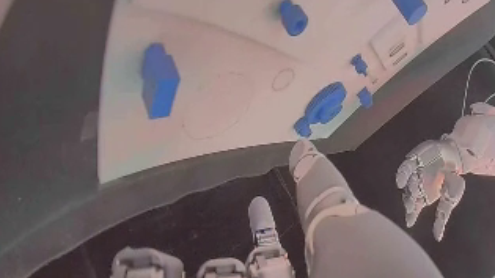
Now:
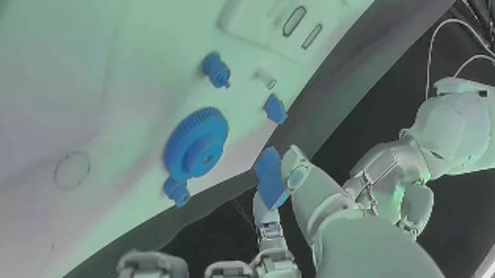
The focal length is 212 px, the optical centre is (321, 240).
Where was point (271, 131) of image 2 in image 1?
[353, 111]
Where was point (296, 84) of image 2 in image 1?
[380, 83]
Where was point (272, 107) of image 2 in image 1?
[364, 95]
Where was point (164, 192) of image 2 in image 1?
[294, 128]
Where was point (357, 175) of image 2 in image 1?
[412, 158]
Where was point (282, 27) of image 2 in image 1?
[391, 51]
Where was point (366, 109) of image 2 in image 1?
[407, 116]
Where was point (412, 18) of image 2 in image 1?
[456, 51]
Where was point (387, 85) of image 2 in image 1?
[426, 99]
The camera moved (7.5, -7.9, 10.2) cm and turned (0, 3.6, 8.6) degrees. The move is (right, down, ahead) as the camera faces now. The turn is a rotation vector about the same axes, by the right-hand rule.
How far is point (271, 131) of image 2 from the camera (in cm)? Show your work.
In image 1: (353, 111)
Lens distortion: too large to triangulate
Estimated depth ~ 28.6 cm
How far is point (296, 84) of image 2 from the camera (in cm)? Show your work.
In image 1: (380, 83)
Lens distortion: too large to triangulate
Estimated depth ~ 23.3 cm
